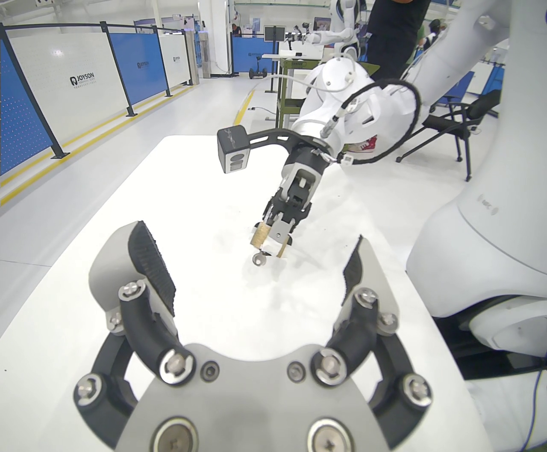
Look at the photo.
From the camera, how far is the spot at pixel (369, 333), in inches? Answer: Roughly 2.9 inches.
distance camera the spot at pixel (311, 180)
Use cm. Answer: Roughly 26.1 centimetres.
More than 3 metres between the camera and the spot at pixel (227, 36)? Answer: Yes.
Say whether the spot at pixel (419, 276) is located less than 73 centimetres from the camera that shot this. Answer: Yes.
